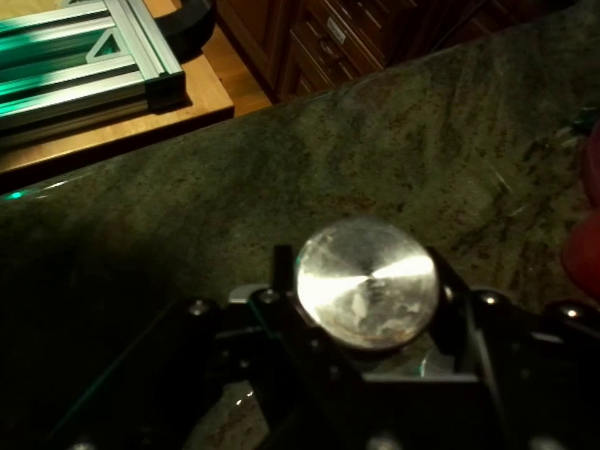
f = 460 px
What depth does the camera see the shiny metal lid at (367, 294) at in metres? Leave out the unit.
0.140
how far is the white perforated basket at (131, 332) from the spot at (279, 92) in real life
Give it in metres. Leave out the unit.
Not in the image.
